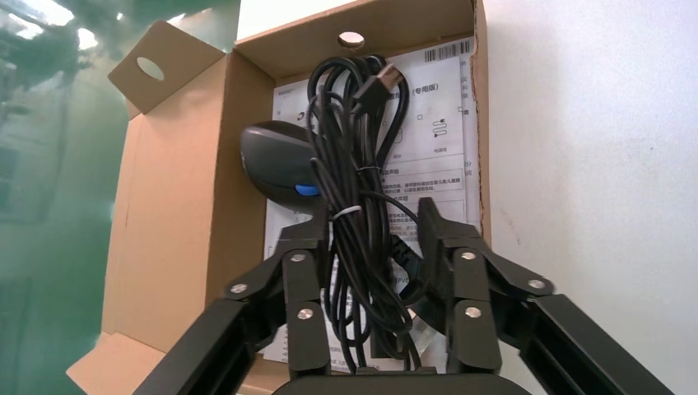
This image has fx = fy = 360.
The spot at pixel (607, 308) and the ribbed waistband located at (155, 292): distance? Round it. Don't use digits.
not visible
Tell me the distance between the spot at pixel (255, 22) and the spot at pixel (679, 197). Round it. Don't use digits.
thirty-six centimetres
Can the camera see the blue wheel right now?
yes
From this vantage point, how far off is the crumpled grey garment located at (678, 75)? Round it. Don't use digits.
not in the image
What distance separates the spot at pixel (639, 285) from the camera? Round it. Don't use digits.
eighteen centimetres
How far away from the viewer does the printed leaflet located at (436, 123) sit? Round it. Don't use digits.
twenty-five centimetres
